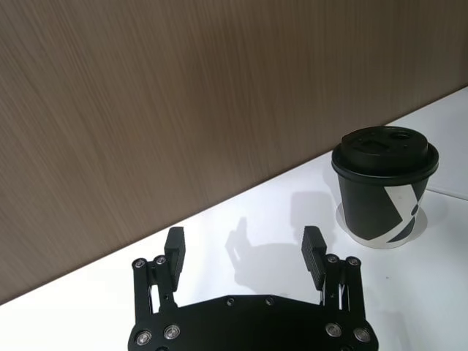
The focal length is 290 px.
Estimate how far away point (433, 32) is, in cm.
48.9
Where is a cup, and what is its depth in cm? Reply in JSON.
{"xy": [384, 191], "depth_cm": 23.8}
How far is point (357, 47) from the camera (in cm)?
42.8
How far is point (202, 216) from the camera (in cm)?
36.9
